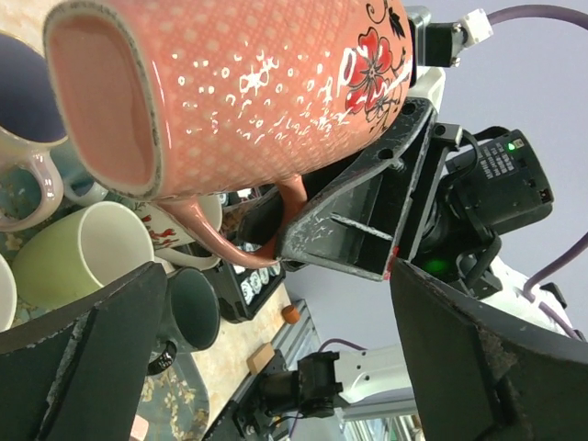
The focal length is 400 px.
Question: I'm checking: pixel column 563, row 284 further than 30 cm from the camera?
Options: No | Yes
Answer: Yes

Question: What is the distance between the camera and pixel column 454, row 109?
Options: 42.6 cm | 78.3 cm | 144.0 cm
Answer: 78.3 cm

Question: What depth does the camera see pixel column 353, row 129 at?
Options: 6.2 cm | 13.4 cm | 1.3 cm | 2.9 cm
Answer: 13.4 cm

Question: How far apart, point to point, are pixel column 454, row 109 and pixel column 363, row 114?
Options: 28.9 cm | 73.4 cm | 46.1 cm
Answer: 73.4 cm

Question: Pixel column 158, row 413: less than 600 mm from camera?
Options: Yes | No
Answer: Yes

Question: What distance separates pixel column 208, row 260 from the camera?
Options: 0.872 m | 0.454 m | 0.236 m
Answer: 0.454 m

